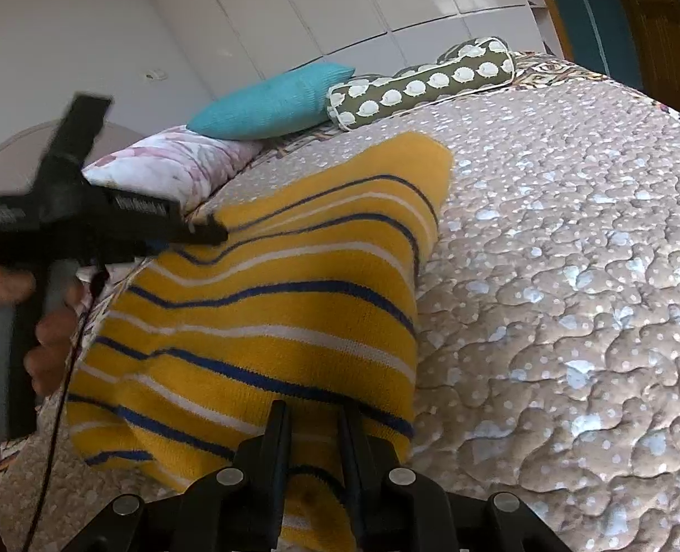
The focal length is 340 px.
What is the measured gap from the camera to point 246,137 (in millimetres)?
832

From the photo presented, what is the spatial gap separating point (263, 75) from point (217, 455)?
2.38 m

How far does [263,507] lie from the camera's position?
0.206ft

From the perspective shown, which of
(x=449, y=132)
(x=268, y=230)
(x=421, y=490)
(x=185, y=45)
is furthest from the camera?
(x=185, y=45)

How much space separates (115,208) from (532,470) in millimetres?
226

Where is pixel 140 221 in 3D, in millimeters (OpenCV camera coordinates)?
(-110, -34, 167)

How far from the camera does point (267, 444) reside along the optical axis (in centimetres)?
8.6

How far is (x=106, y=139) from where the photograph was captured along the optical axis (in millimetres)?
1390

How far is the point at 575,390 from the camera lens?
0.11 metres

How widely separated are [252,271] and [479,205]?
18.0 centimetres

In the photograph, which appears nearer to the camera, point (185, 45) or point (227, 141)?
point (227, 141)

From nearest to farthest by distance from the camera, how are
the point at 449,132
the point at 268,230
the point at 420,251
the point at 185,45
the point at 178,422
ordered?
the point at 178,422 < the point at 420,251 < the point at 268,230 < the point at 449,132 < the point at 185,45

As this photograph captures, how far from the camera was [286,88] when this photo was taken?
722 millimetres

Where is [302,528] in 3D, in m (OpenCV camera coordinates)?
(-0.011, 0.084, 0.091)

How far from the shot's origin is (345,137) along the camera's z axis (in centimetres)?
62.7

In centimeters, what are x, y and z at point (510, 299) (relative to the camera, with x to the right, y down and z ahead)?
(9.0, 1.0, 16.5)

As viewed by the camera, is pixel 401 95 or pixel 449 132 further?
pixel 401 95

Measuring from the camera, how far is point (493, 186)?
0.865 feet

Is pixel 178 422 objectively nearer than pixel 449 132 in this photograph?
Yes

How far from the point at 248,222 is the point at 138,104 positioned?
198.9 centimetres

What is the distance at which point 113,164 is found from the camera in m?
0.60

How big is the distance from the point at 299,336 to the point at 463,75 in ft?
2.24

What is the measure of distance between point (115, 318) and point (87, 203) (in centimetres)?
8.9
